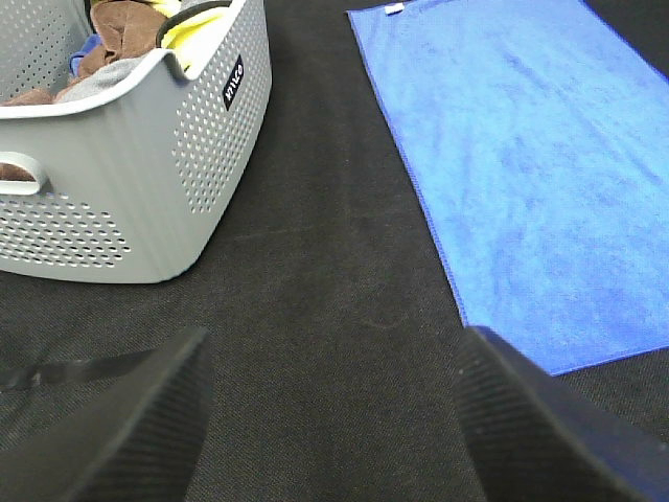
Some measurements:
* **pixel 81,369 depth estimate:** 15 in
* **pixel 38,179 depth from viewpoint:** 13 in
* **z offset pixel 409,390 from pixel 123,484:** 12 in
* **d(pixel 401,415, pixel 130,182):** 10 in
